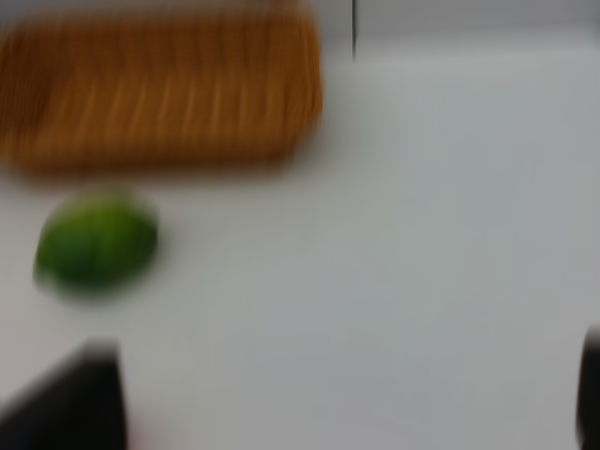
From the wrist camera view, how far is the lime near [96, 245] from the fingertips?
35.5 cm
